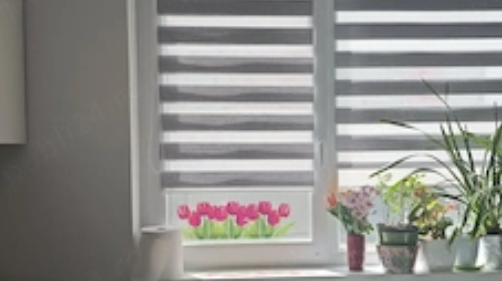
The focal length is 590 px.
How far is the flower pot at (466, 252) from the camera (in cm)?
264.9
